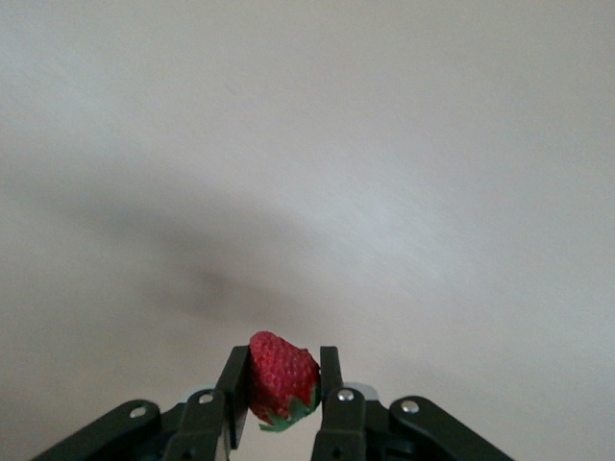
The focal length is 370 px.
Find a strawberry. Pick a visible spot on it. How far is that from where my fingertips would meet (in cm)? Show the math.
Where the fingertips would meet: pixel (285, 367), depth ~ 16.4 cm
Strawberry: pixel (284, 374), depth ~ 13.8 cm
Ahead = object depth - fingertip depth = 13.8 - 16.4 = -2.6 cm
Right of the fingertips ~ 0.1 cm
Down from the fingertips ~ -0.7 cm
Total distance = sqrt(ahead**2 + right**2 + down**2) = sqrt((-2.6)**2 + 0.1**2 + (-0.7)**2) = 2.7 cm
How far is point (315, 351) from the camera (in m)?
0.280
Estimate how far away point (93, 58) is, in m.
0.264
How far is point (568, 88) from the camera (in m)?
0.279
